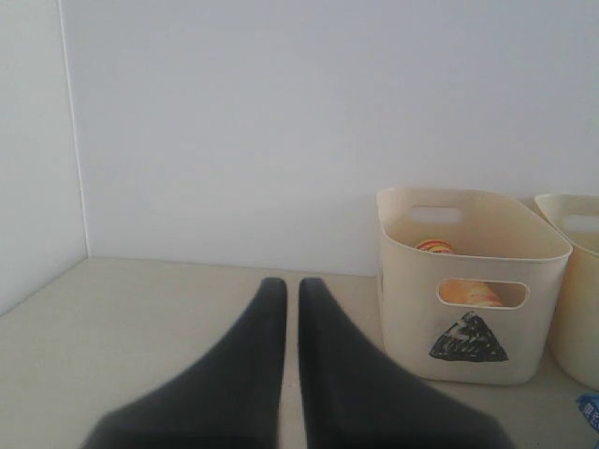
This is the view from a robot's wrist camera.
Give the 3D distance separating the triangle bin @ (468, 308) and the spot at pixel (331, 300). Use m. 0.374 m.
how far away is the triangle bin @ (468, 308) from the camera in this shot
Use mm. 435 mm.
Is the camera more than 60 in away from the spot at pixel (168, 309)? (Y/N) N.
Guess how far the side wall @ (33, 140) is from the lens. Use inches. 25.4 in.
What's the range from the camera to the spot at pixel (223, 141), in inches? 27.1 in.
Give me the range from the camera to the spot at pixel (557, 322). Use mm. 494 mm.
